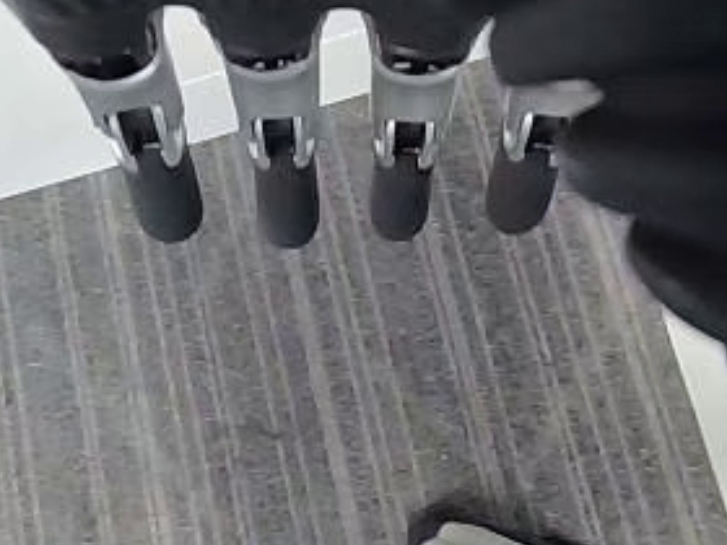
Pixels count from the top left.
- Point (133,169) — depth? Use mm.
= 154
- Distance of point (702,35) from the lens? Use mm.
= 62
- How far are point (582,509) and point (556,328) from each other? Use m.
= 0.126
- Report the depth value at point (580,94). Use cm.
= 7.7
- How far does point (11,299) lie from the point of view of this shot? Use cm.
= 62.8
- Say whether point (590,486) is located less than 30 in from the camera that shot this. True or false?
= true
